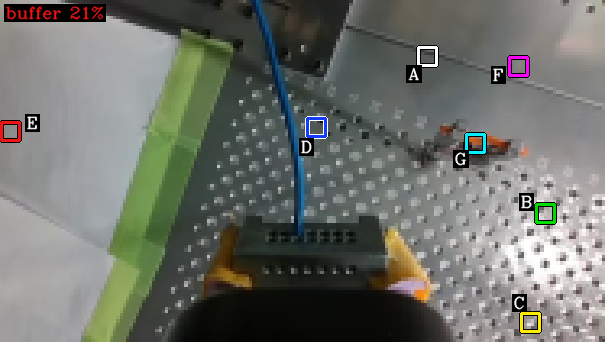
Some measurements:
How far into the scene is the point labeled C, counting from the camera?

347 millimeters

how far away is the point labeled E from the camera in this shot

419 millimeters

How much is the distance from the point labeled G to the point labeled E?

427 millimeters

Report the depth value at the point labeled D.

370 millimeters

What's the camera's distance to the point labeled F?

346 millimeters

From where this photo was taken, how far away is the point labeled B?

344 millimeters

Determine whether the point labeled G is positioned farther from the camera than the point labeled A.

no

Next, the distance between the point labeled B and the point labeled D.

198 millimeters

